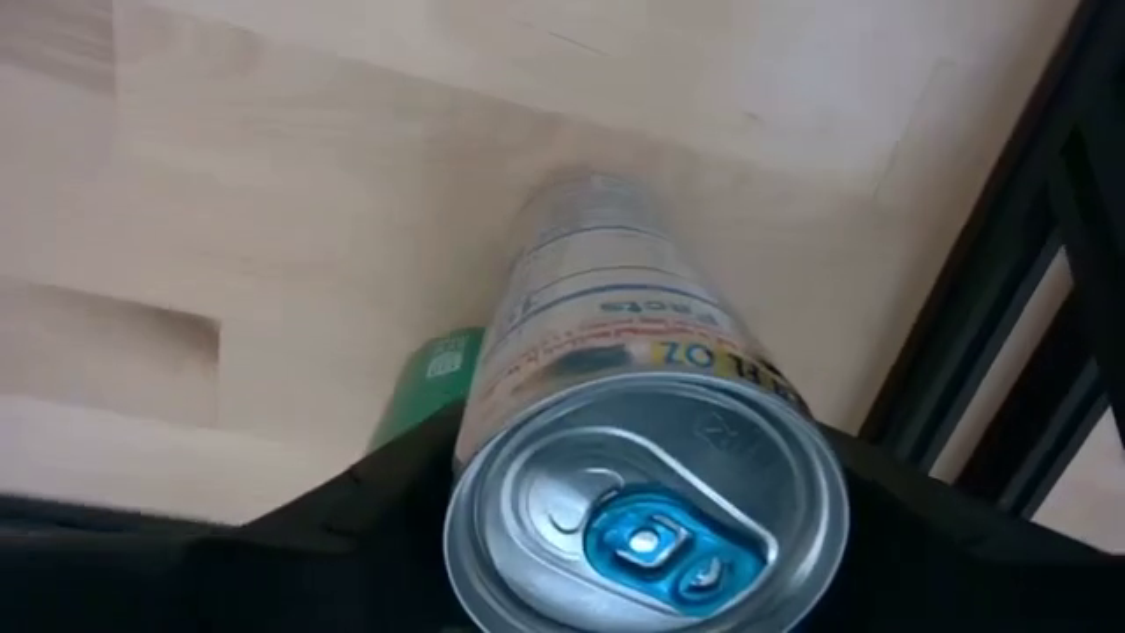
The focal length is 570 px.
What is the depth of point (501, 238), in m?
0.191
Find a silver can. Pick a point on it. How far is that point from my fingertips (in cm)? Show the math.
Where the fingertips would meet: at (619, 418), depth: about 10.9 cm
Silver can: at (645, 519), depth: about 7.0 cm
Ahead = object depth - fingertip depth = 7.0 - 10.9 = -3.9 cm
Right of the fingertips: about 0.0 cm
Down from the fingertips: about 0.6 cm
Distance = sqrt(ahead^2 + right^2 + down^2) = sqrt((-3.9)^2 + 0.0^2 + 0.6^2) = 3.9 cm
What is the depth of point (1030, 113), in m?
0.184
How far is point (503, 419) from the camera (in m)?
0.067
